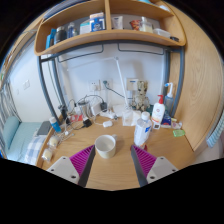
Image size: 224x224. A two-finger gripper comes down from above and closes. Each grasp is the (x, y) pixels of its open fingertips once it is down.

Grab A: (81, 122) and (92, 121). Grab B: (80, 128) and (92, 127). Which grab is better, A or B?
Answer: A

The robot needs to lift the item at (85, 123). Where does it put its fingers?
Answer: [[81, 125], [92, 120]]

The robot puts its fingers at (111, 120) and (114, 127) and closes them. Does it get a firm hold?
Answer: No

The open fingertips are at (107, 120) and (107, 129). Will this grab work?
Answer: Yes

